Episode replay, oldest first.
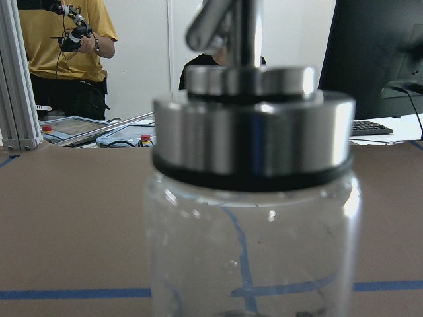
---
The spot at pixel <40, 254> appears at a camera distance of 313 millimetres.
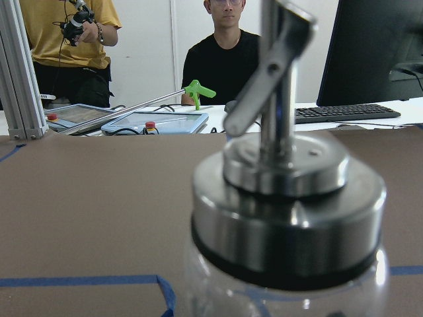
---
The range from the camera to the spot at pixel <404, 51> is 695 millimetres.
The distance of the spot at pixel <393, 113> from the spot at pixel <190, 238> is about 1023 millimetres.
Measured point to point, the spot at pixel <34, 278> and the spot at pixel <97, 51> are 1608 millimetres apart.
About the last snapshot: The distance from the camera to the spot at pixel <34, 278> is 273 millimetres.
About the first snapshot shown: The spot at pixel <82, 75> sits 1620 millimetres from the camera.
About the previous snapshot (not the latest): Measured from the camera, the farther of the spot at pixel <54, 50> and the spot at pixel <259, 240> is the spot at pixel <54, 50>.
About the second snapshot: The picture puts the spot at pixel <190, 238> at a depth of 318 millimetres.
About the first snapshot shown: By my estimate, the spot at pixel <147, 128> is 1077 millimetres from the camera.
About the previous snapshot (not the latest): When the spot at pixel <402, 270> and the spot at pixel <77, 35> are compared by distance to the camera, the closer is the spot at pixel <402, 270>.
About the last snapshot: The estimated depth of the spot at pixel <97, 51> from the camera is 1653 millimetres.
